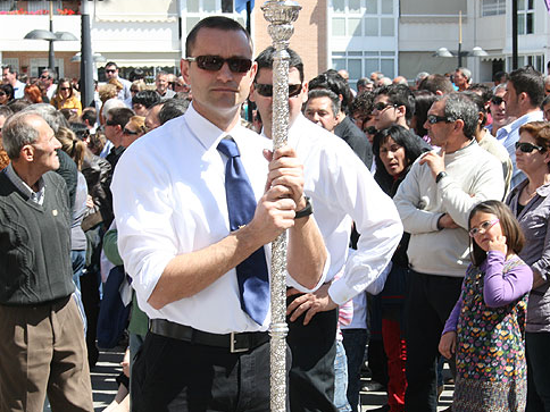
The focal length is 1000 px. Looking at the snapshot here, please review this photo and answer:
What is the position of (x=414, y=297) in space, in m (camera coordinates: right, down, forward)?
(0.90, 0.60, 6.46)

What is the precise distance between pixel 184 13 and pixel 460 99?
44840mm

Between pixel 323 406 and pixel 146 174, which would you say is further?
pixel 323 406

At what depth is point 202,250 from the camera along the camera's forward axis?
10.9ft

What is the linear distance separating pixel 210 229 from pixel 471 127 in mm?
3429

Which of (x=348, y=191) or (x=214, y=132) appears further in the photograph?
(x=348, y=191)

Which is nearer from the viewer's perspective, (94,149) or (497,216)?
(497,216)

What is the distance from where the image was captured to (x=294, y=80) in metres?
5.06

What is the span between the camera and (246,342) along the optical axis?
3.47 metres

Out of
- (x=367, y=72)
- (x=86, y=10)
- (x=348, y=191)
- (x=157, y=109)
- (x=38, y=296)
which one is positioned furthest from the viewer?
(x=367, y=72)

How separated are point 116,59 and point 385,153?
45.0 metres

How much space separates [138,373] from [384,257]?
59.4 inches

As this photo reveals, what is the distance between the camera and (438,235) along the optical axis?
6.31 meters

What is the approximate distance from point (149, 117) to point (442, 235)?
3.07 metres

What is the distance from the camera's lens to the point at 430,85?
1113cm

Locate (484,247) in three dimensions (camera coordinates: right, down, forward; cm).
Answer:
(118, 24, 563)

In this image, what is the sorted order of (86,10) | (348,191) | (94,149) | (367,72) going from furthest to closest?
(367,72)
(86,10)
(94,149)
(348,191)

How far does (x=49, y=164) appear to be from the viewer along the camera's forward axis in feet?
18.8

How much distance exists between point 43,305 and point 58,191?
0.71 m

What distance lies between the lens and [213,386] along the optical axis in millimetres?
3412

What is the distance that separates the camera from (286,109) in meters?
3.23

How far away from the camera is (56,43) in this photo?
51033 millimetres

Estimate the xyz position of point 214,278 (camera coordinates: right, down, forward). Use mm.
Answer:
(-200, 239, 3305)
